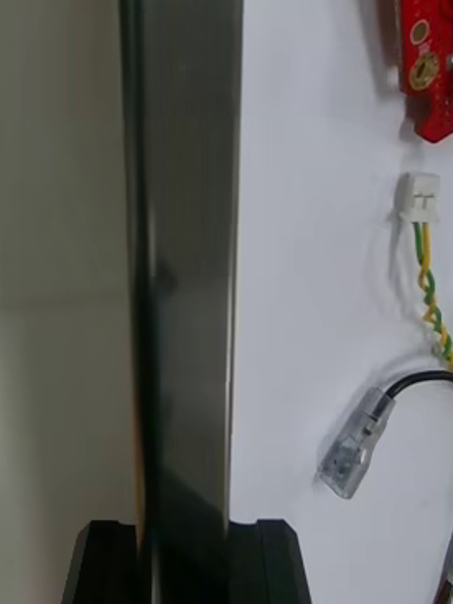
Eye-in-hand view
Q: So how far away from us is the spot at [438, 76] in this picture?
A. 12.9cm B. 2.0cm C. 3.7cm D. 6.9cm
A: A
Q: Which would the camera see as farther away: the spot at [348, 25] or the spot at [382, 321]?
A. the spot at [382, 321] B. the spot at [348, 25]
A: A
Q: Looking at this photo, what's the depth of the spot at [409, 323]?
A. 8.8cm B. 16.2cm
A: B
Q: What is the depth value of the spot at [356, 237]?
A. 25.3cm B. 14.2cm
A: B
